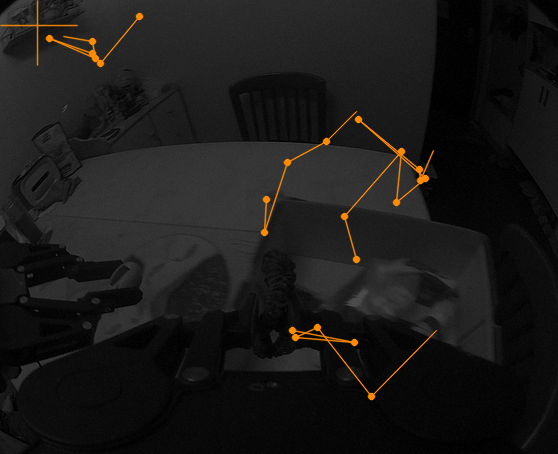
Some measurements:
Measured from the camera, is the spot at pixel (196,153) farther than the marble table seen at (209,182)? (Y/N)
Y

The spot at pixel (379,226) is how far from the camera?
30.9 cm

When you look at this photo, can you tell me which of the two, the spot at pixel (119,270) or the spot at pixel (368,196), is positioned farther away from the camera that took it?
the spot at pixel (368,196)

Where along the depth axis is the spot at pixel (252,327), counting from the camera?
9.8 cm

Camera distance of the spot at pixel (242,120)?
119.4 cm

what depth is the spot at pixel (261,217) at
47.4 cm

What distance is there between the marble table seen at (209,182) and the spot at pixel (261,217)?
18.1 cm

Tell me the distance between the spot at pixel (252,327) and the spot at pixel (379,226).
25.9 cm

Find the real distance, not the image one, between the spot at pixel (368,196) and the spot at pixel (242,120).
94.2 cm

